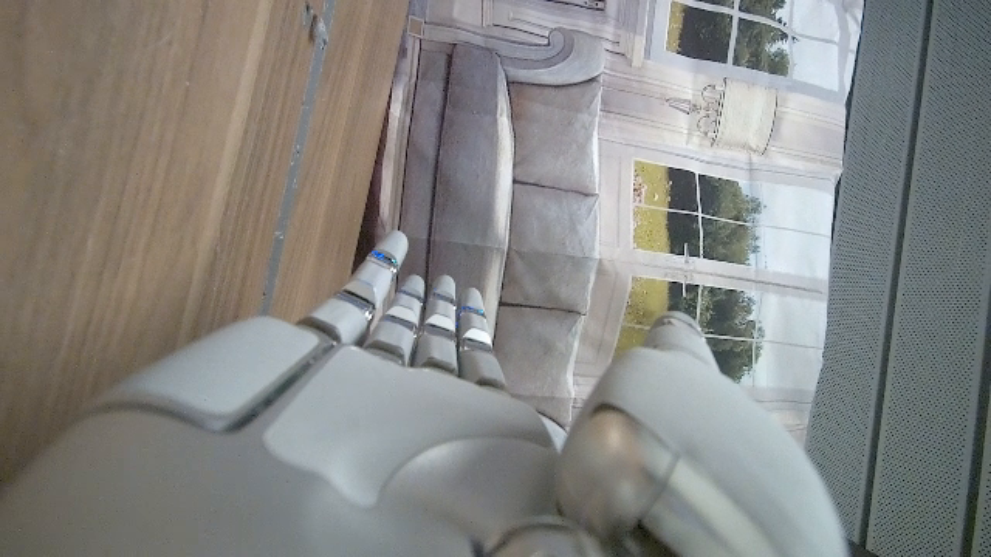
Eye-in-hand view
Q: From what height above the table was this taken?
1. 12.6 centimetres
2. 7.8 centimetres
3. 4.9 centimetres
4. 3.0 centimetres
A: 1
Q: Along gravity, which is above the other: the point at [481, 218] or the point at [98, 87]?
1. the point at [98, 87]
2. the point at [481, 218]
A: 2
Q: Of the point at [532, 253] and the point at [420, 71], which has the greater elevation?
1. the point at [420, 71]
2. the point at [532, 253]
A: 2
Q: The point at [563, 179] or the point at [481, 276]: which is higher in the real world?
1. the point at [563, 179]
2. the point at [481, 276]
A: 1
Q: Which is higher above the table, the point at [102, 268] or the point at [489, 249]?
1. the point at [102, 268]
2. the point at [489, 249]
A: 2
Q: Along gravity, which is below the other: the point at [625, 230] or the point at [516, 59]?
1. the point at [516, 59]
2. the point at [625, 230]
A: 1
